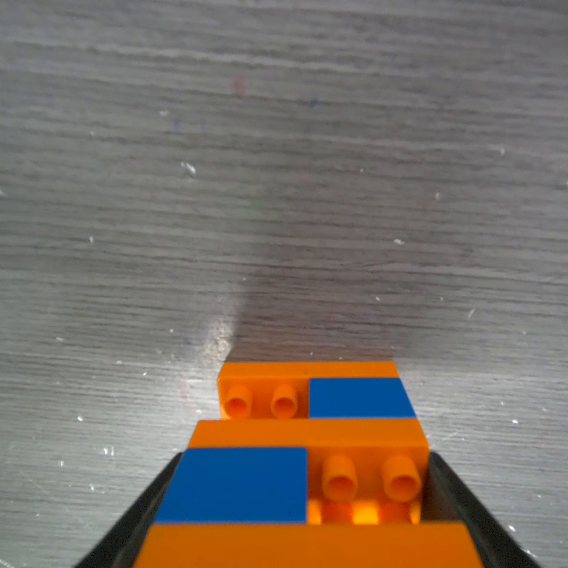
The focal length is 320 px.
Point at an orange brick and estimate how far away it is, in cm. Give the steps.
Location: (429, 545)
Opposite edges: (143, 545), (473, 545)
Apparent size = 473 - 143 = 330 px
Real size ≈ 6.0 cm
Distance = focal length × real size / apparent size = 320 × 6.0 / 330 = 5.8 cm
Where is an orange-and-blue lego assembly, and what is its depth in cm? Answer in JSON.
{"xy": [312, 448], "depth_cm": 7.8}
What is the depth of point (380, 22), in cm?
8.4
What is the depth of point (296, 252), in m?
0.104
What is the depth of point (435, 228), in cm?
10.1
